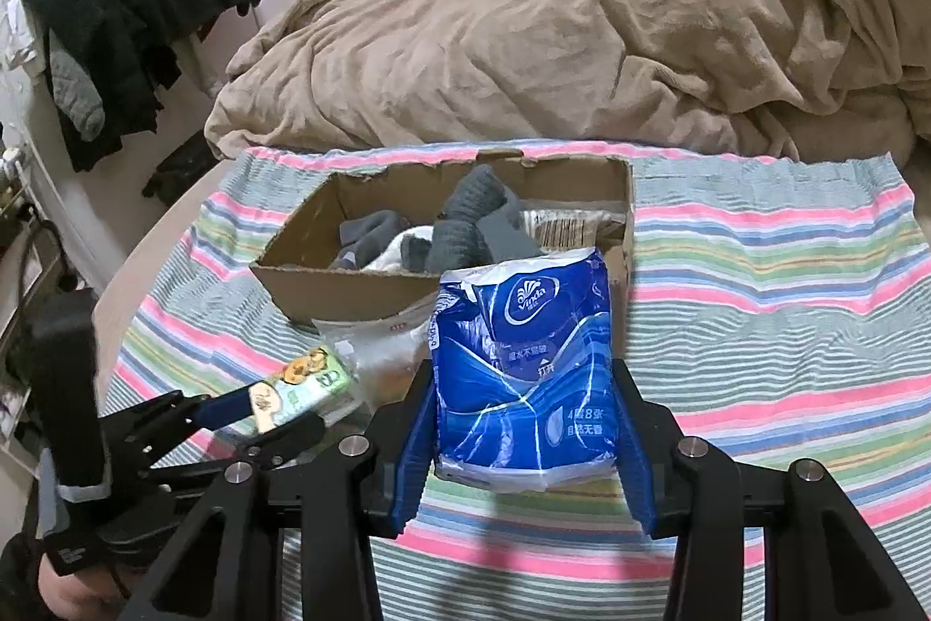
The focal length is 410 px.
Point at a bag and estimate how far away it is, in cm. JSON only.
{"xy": [522, 331], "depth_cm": 10.9}
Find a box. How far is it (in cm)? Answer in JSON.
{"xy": [401, 188], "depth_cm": 32.0}
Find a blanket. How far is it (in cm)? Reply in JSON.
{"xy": [786, 10], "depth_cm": 27.2}
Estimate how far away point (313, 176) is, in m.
0.427
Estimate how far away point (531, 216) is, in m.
0.280
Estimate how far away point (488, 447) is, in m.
0.095
